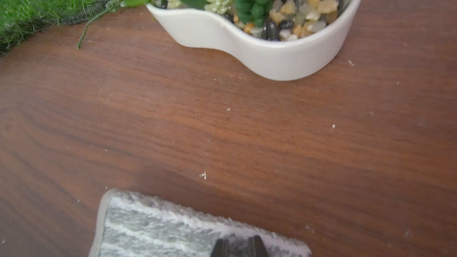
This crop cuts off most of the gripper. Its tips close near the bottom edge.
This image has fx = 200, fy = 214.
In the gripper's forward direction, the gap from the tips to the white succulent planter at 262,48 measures 56 millimetres.
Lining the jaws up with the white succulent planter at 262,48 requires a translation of 18 millimetres to the right and 80 millimetres up.
